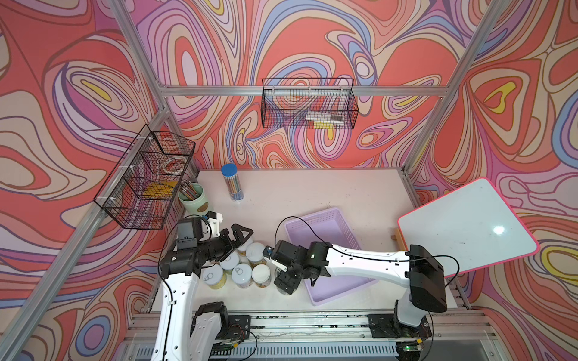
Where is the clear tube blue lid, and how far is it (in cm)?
(229, 171), 95.0 cm
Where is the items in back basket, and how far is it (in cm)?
(321, 120), 92.2 cm
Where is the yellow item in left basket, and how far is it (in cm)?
(161, 189), 72.7 cm
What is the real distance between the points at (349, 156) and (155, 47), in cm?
96.8
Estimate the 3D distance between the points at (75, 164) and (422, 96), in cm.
123.5
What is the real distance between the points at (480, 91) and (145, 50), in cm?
121.1
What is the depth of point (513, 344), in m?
0.680
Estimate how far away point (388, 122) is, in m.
1.047
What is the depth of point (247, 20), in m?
0.753
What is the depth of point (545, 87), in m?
0.584
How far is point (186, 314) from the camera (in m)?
0.437
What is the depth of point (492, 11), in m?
0.705
